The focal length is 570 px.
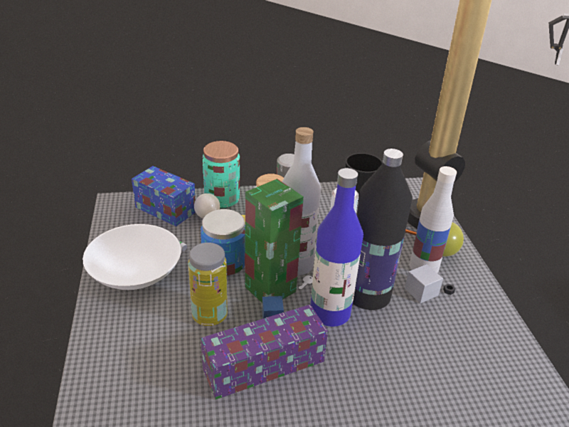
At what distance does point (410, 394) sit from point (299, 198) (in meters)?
0.364

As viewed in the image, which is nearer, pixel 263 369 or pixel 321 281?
pixel 263 369

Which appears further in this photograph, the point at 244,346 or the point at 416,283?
the point at 416,283

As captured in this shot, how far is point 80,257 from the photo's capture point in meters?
2.241

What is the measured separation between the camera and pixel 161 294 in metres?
1.067

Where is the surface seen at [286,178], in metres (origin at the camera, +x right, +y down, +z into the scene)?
(0.003, -0.063, 1.028)

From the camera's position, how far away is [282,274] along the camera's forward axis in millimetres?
1028

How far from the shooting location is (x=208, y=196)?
1.238m

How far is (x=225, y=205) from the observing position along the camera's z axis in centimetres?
128.9

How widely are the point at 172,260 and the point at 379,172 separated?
448 mm

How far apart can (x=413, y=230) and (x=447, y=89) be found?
327mm

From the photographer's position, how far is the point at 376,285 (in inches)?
40.17

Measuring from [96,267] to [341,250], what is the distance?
0.487m

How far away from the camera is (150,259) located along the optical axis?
3.741 ft

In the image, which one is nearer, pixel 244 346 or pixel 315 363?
pixel 244 346

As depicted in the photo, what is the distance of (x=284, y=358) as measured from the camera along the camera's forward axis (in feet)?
2.958

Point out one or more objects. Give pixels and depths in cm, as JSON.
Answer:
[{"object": "block", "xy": [272, 306], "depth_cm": 100.6}, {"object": "bottle", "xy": [381, 231], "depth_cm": 95.0}, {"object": "ball", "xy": [205, 204], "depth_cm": 122.7}, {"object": "jar", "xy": [222, 172], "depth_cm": 123.7}]

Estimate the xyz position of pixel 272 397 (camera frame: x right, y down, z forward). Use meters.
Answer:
(-0.019, 0.290, 0.895)
